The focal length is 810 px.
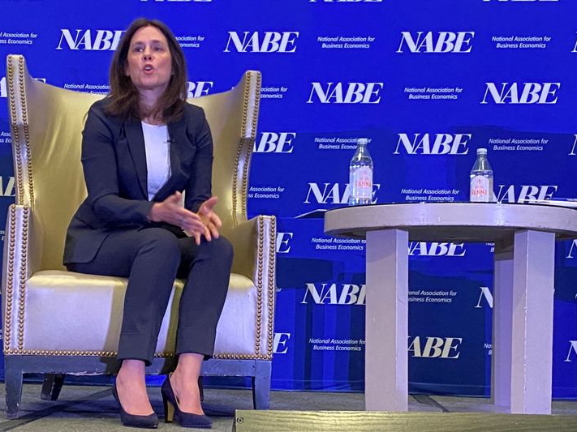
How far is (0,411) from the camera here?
2419mm

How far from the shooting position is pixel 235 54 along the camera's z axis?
11.0 feet

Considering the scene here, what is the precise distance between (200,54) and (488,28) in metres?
1.19

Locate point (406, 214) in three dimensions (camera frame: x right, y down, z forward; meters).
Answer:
(0.30, 0.00, 2.06)

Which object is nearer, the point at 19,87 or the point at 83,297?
the point at 83,297

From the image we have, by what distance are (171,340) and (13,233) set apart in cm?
54

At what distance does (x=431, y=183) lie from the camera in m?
3.31

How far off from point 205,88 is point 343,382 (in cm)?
134

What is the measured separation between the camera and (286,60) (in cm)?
335

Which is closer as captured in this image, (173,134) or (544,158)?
(173,134)

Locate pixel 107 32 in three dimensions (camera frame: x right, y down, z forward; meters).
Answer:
(-0.76, -0.77, 3.37)

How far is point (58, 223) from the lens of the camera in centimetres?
271

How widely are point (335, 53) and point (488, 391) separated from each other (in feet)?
4.95

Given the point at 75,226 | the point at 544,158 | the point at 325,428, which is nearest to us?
the point at 325,428

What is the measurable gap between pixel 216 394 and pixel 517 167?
151 centimetres

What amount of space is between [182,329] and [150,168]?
543 mm

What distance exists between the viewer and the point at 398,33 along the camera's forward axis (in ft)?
10.9

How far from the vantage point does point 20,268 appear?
7.35ft

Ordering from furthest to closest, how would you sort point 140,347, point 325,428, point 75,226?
1. point 75,226
2. point 140,347
3. point 325,428

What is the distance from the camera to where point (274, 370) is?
3279mm

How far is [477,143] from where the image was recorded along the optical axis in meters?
3.30

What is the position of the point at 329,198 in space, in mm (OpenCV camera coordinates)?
(171, -74, 3324)

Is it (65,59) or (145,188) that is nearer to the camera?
(145,188)
